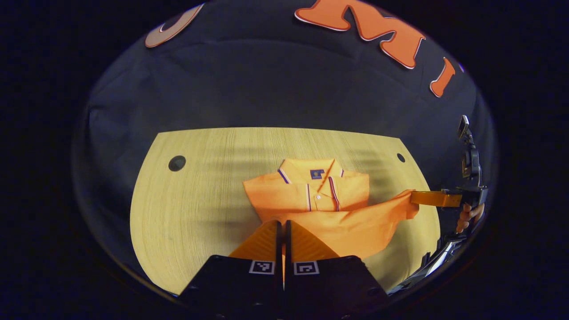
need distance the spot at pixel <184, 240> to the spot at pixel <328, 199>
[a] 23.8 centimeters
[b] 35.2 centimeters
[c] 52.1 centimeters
b
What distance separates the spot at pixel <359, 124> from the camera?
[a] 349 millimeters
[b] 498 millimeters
b
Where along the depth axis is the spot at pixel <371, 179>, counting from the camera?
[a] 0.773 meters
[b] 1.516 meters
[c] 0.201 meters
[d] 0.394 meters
d
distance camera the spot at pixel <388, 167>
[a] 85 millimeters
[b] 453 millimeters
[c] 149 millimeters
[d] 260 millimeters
b
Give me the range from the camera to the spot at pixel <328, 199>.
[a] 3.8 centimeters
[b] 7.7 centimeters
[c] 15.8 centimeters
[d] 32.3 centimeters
d
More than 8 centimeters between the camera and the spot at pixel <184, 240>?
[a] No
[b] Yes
b
